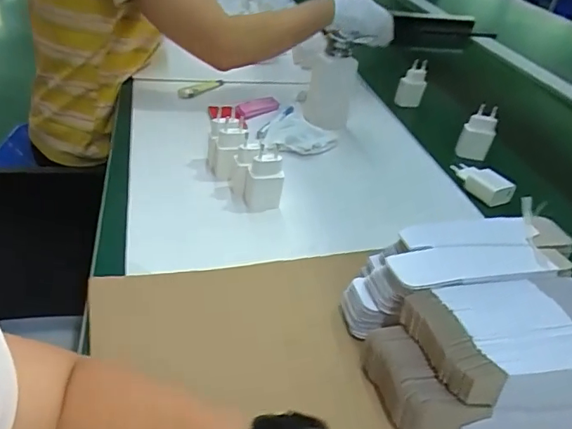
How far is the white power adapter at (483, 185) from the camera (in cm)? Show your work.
Opposite edges: (451, 164), (508, 202)
True size ≈ 9.1 cm
Apparent size = √((508 - 451)² + (202 - 164)²) = 69 px
Focal length ≈ 500 px
Distance from the camera = focal length × true size / apparent size = 500 × 9.1 / 69 = 65.9 cm
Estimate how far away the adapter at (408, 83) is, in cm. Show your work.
Opposite edges: (418, 59), (402, 107)
True size ≈ 9.0 cm
Apparent size = √((418 - 402)² + (107 - 59)²) = 51 px
Distance from the camera = focal length × true size / apparent size = 500 × 9.0 / 51 = 88.2 cm
